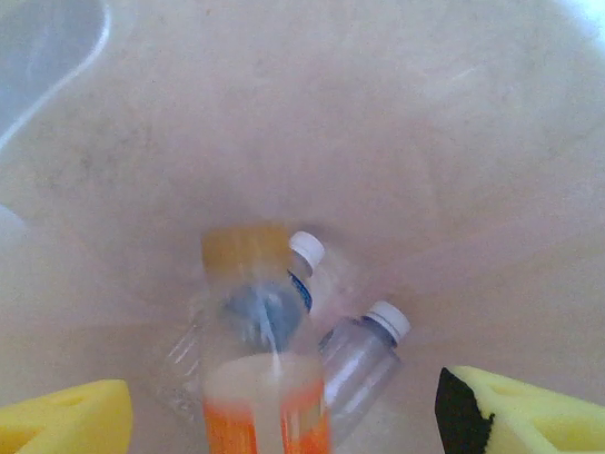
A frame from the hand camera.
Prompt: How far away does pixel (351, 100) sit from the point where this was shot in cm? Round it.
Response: 20 cm

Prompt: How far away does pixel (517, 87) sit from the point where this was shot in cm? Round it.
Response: 17 cm

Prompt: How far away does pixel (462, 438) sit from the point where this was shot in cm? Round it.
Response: 8 cm

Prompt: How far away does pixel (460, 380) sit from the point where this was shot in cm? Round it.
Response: 8 cm

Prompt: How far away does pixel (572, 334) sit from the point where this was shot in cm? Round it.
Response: 20 cm

